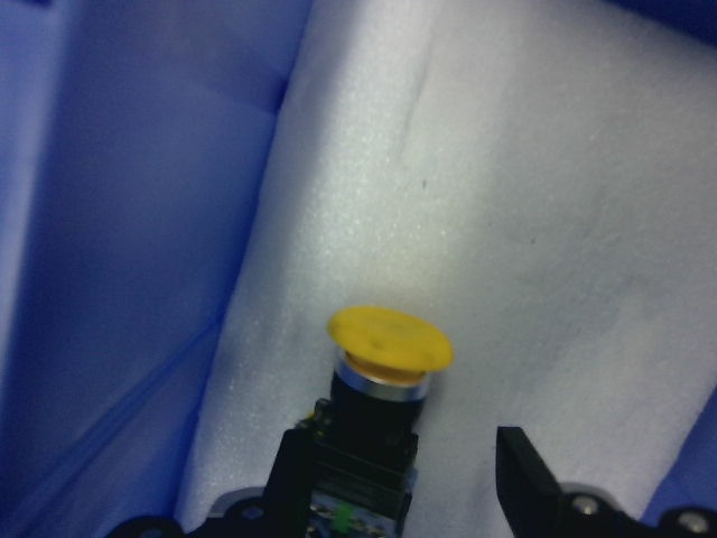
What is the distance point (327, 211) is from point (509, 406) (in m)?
0.09

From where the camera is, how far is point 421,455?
0.19m

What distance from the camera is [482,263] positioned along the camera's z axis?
0.565 ft

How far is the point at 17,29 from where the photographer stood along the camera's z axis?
6.0cm

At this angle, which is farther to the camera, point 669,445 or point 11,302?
point 669,445

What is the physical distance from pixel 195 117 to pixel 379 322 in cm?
8.6

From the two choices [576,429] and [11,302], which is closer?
[11,302]

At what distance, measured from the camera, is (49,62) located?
0.202 ft

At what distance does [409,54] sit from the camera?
6.30 inches

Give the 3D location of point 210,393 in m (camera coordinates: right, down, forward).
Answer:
(-0.054, 0.044, 0.184)

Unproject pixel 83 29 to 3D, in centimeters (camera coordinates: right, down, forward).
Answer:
(-3.4, -3.0, 6.4)

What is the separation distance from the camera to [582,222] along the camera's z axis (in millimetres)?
169

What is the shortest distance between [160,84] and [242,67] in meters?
0.04

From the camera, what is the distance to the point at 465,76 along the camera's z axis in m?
0.16

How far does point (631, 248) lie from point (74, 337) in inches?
6.34

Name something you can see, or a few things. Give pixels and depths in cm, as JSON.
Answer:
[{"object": "yellow button", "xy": [391, 340], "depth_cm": 15.8}]

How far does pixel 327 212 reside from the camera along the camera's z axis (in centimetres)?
17.0

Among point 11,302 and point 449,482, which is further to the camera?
point 449,482
